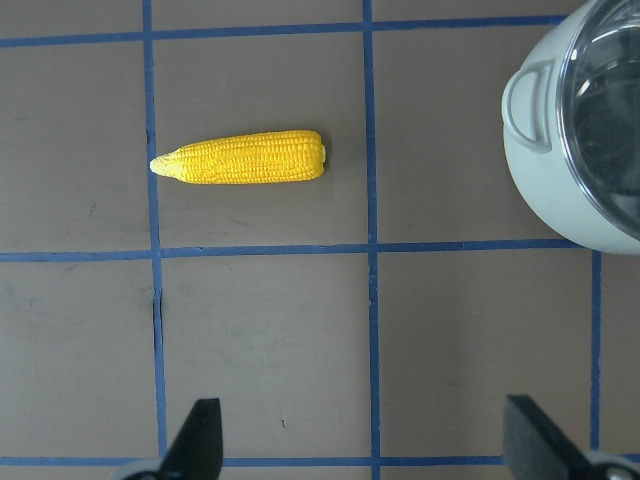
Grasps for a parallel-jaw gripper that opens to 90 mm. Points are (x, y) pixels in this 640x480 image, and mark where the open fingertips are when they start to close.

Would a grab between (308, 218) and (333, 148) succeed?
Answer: No

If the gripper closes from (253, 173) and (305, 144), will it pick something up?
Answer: No

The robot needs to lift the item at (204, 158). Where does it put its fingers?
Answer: [[236, 130], [241, 194]]

